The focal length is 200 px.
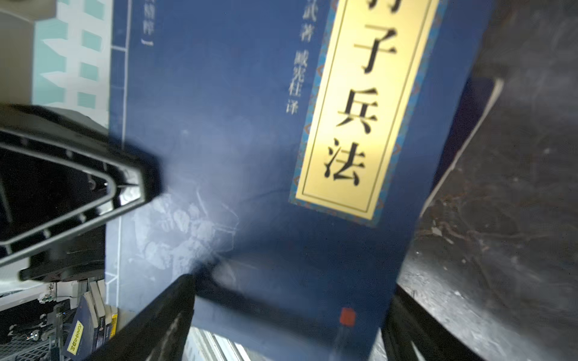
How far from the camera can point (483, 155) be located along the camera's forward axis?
0.343 feet

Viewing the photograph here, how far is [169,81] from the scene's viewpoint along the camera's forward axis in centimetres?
8.1

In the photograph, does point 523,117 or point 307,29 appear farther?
point 523,117

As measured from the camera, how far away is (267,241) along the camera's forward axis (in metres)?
0.086

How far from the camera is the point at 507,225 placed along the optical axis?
0.325 feet

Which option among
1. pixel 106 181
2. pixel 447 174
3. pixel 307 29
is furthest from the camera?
pixel 447 174

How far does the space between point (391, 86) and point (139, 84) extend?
0.096 metres

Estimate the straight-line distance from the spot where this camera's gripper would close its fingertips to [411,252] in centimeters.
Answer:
8.4

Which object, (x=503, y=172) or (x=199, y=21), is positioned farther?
(x=503, y=172)

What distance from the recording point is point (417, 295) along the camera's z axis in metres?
0.122

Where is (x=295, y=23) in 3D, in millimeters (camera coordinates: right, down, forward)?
(4, -48, 69)

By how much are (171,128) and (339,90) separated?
2.67 inches

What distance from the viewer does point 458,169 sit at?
0.111m

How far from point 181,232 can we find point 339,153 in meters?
0.077

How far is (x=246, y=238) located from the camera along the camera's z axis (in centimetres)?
8.7

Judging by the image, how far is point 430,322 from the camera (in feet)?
0.221

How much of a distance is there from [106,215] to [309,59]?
0.107 meters

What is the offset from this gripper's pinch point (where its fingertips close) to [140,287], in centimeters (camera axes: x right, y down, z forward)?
(-7.4, 0.3, 0.8)

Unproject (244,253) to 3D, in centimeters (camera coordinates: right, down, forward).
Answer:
(-1.7, 3.2, 8.9)

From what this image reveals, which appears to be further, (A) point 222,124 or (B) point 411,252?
(B) point 411,252

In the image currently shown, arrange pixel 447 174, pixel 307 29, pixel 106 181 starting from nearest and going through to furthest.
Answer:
1. pixel 307 29
2. pixel 106 181
3. pixel 447 174

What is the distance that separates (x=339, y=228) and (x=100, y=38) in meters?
0.635

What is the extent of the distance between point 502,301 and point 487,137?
77 millimetres

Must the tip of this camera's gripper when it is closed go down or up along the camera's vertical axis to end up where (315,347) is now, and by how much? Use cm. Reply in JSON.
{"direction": "down", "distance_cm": 1.9}

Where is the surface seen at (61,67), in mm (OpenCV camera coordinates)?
(-466, -210, 420)

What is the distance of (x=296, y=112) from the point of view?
0.241 feet

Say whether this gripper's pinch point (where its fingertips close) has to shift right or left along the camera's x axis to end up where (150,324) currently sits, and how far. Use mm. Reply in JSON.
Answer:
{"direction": "left", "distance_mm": 44}
